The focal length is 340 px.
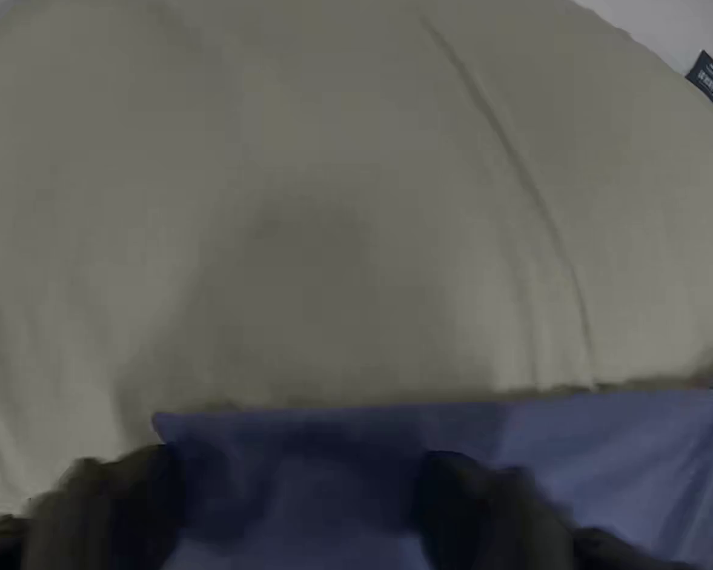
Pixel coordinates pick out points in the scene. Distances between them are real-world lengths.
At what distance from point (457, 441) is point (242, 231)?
0.376 feet

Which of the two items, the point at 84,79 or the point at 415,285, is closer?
the point at 415,285

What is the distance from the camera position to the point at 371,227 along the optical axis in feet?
0.455

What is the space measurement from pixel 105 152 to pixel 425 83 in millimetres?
187

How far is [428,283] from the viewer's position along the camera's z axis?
133mm

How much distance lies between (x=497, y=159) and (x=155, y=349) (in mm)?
184

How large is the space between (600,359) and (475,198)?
3.73 inches

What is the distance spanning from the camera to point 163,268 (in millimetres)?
120

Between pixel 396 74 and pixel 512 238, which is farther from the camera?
pixel 396 74

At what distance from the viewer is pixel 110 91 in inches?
6.24

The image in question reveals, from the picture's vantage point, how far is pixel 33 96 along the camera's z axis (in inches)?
6.12

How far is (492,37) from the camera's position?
0.808ft

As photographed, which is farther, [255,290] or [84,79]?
[84,79]

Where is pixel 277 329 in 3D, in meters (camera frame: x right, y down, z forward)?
(-0.027, 0.016, 0.118)

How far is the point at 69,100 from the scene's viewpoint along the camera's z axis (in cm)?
15.4

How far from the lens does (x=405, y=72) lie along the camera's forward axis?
0.190 m

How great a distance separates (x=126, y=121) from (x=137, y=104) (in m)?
0.015

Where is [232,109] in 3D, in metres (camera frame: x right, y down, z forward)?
(-0.061, -0.093, 0.157)

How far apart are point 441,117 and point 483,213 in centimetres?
6.5

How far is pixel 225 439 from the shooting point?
0.345 feet

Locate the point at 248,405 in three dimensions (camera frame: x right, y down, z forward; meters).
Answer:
(-0.036, 0.040, 0.106)
